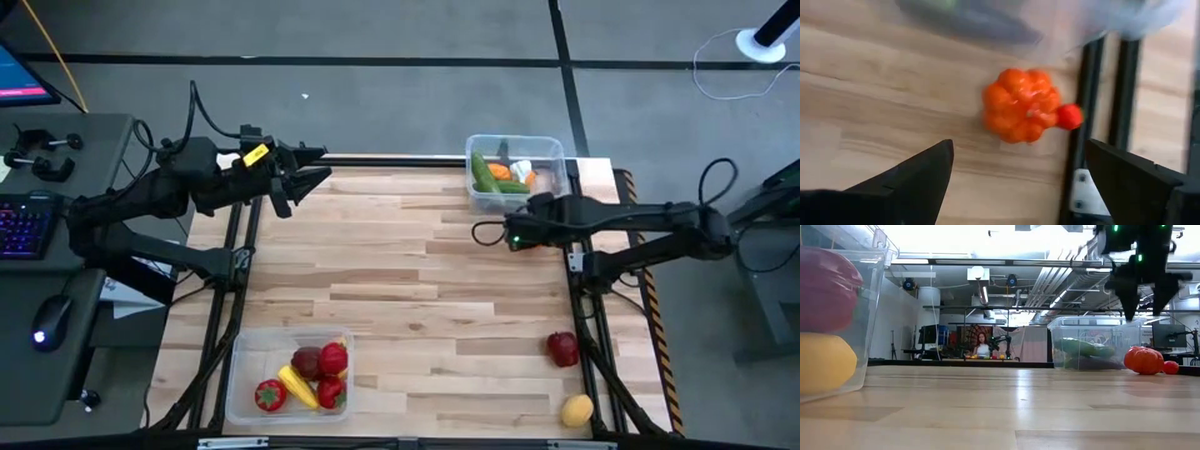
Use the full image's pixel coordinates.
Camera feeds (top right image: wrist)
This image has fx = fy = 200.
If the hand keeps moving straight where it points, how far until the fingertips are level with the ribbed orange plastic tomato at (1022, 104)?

Roughly 87 millimeters ahead of the tips.

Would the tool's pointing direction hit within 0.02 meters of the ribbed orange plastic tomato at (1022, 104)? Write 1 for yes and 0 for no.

1

